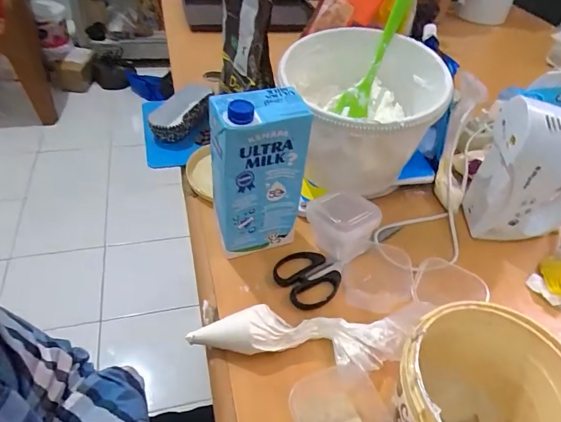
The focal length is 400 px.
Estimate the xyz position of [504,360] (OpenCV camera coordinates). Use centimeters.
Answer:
(20.1, 13.3, 35.7)

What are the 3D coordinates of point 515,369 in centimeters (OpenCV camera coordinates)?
(20.7, 13.9, 35.2)

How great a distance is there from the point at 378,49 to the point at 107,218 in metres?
1.820

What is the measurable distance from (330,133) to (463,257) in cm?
27.0

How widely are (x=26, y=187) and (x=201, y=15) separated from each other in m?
1.362

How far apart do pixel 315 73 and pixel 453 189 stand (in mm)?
274

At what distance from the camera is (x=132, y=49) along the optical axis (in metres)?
2.216

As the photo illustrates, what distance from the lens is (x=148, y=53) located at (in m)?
2.215

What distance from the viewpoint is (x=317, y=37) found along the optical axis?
0.538 metres

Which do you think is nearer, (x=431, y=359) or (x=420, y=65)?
(x=431, y=359)

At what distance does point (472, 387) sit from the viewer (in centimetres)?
37.4

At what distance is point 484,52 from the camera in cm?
113.9

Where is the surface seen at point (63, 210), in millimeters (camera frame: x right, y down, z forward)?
(-1083, -4, 1999)

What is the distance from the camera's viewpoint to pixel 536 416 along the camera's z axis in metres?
0.339

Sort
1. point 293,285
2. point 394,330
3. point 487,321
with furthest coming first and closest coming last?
point 293,285 → point 394,330 → point 487,321

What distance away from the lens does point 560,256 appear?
0.535 m

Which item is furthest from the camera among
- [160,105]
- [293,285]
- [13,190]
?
[13,190]

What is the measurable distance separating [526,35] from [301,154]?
104.9 cm

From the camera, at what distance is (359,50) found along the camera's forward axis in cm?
54.8

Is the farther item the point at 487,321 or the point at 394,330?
the point at 394,330

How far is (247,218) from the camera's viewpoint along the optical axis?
1.519ft

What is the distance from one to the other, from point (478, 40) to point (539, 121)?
2.784 feet

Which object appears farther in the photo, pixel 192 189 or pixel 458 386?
pixel 192 189
